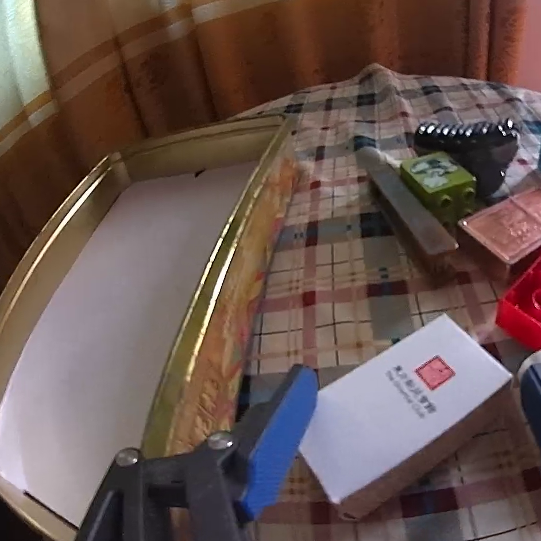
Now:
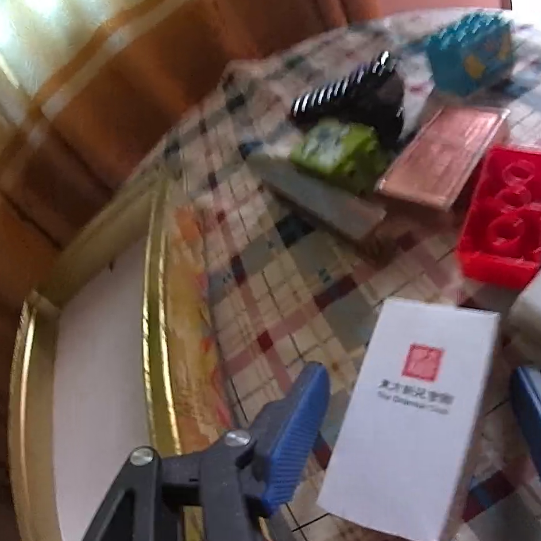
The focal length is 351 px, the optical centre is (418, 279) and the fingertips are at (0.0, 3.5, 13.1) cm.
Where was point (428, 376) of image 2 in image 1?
[432, 384]
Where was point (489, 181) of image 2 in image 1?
out of view
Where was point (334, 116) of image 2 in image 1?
[448, 154]
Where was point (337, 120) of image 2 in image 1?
[449, 157]
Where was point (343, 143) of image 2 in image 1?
[448, 177]
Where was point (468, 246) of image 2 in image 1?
[512, 299]
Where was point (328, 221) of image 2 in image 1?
[410, 231]
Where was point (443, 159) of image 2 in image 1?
[521, 227]
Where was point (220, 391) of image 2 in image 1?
[250, 317]
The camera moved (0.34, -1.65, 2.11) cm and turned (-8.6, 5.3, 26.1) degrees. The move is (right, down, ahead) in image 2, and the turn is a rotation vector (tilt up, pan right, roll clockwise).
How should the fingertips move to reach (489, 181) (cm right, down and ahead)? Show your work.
Same point in image 1: out of view, so can't triangulate
Depth by eye ≈ 14.2 cm
Right of the camera ≈ 3.0 cm
Down from the camera ≈ -4.2 cm
Offset = (right, down, depth) - fingertips = (3.0, -4.2, 14.2) - (0.0, 3.5, 13.1) = (3.0, -7.7, 1.1) cm
Is that point where the fingertips would close? no
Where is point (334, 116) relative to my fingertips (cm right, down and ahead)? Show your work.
Same point in image 1: (448, 154)
Lens distortion: too large to triangulate
Depth by eye ≈ 17.7 cm
Right of the camera ≈ -4.7 cm
Down from the camera ≈ -9.1 cm
Offset = (right, down, depth) - fingertips = (-4.7, -9.1, 17.7) - (0.0, 3.5, 13.1) = (-4.7, -12.6, 4.6) cm
Is that point where the fingertips would close? no
